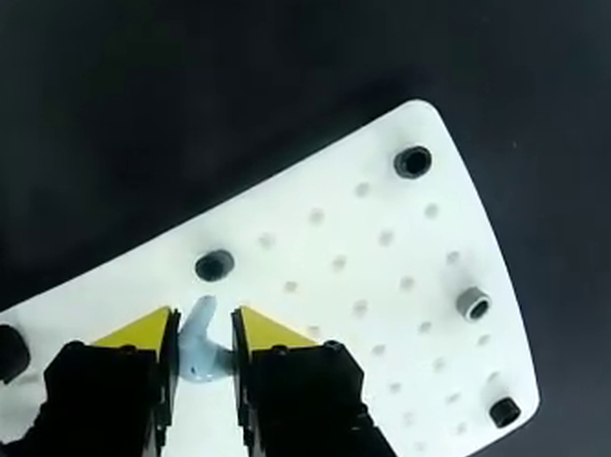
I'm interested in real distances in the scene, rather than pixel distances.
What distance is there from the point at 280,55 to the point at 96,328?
0.468ft

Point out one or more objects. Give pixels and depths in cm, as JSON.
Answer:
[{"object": "board", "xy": [374, 278], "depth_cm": 14.5}, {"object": "small light blue earbud", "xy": [200, 348], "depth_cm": 10.0}]

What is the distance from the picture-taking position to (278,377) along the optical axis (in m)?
0.081

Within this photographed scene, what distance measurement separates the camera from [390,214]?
0.142 metres

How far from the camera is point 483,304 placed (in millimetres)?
140

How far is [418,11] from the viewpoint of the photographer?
0.457ft

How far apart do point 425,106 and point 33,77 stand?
182 mm

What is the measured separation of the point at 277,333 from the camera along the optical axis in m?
0.096

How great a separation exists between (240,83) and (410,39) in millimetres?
73

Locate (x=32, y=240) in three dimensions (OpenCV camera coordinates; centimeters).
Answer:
(-13.1, 1.0, 15.5)

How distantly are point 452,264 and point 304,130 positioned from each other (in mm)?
78

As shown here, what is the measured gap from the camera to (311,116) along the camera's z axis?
14.5 centimetres

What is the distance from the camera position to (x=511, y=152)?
0.144 m

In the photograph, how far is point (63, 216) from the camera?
0.501ft

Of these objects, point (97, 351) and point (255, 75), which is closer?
point (97, 351)

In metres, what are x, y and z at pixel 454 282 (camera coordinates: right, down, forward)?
(0.059, 0.022, 0.144)

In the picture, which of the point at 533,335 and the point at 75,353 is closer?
the point at 75,353
